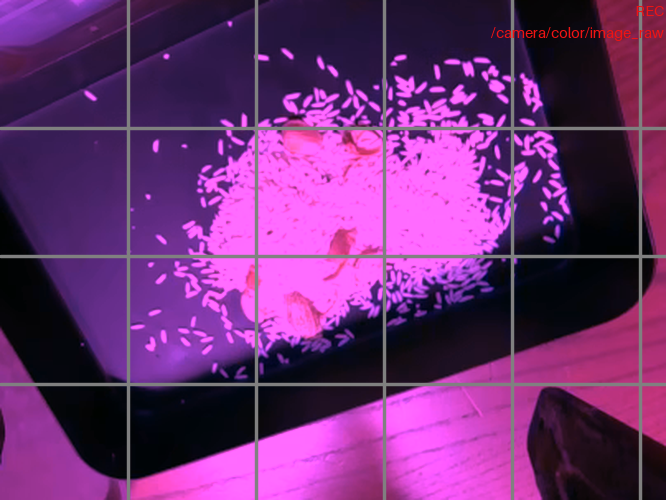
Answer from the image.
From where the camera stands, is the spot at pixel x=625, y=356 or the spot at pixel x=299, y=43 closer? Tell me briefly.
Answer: The spot at pixel x=299, y=43 is closest.
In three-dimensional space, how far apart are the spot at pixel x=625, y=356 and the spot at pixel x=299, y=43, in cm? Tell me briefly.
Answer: They're about 23 centimetres apart.
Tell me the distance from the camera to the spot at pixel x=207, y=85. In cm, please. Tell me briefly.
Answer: Estimated at 23 centimetres.
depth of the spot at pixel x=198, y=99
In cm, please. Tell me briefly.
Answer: It's roughly 23 centimetres from the lens.
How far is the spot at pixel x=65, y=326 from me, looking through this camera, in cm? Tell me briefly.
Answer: The camera is 26 centimetres from the spot at pixel x=65, y=326.
